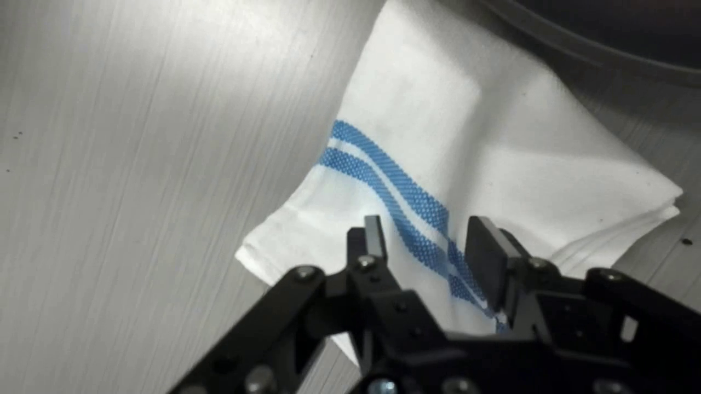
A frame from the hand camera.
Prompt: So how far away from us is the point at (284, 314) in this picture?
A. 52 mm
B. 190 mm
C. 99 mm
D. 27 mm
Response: C.

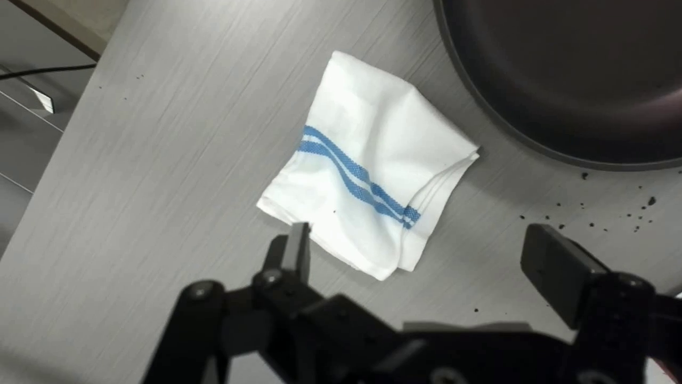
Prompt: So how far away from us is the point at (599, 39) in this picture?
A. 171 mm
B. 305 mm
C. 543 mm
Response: B.

